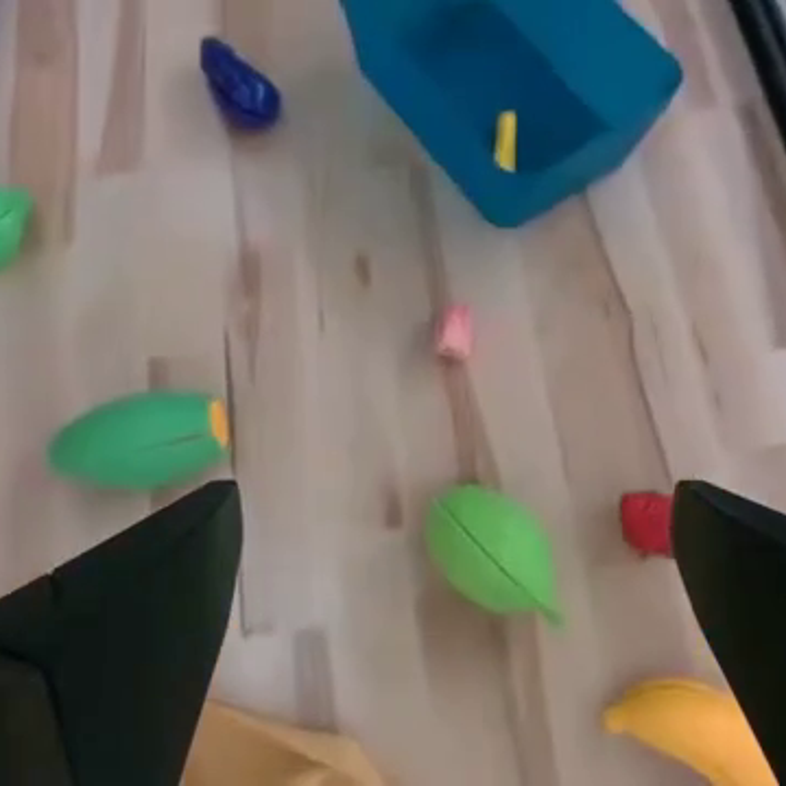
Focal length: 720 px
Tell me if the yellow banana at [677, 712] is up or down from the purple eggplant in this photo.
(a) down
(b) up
(a)
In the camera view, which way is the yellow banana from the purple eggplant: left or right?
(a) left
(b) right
(b)
